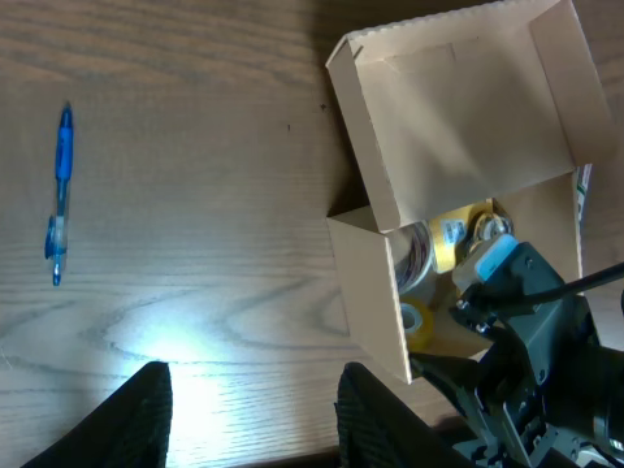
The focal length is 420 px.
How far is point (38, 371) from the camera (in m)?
0.36
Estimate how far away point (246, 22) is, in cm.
35.9
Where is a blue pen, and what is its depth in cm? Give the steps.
Pixel: (61, 195)
Edges: (53, 285), (65, 104)
Apparent span = √((65 − 53)² + (285 − 104)²) = 181 px
True span ≈ 14.7 cm
Distance from the camera = focal length × true span / apparent span = 420 × 14.7 / 181 = 34.1 cm
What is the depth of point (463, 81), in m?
0.34
